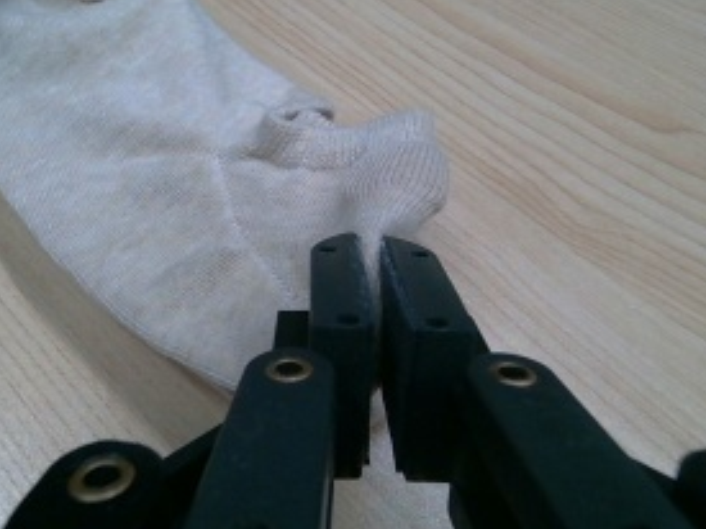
(1) Is the sock at x=152, y=175 at a shallower depth than the spot at pixel x=322, y=291?
Solution: No.
(2) depth check: the spot at pixel x=101, y=309 beyond the spot at pixel x=501, y=109?
Solution: No.
(3) Say the depth of the spot at pixel x=689, y=32. Give it in centimetres.
Solution: Approximately 24.4 cm.
(4) Based on this photo, what's the distance between the spot at pixel x=322, y=291 and the spot at pixel x=630, y=137? Give it in centimetres.
Solution: Approximately 15.9 cm.
(5) Report the point-to-point distance between the sock at x=152, y=175 and the spot at pixel x=501, y=109. Give it in centimetres.
Solution: Approximately 12.3 cm.
(6) What's the distance from my viewpoint to the spot at pixel x=661, y=324? Give it in centimetres.
Solution: Approximately 15.2 cm.
(7) does the camera sit more than 7.6 cm from the spot at pixel x=240, y=350
Solution: Yes.
(8) Find the depth of the spot at pixel x=630, y=137. Give it in centimetres.
Solution: Approximately 19.7 cm.
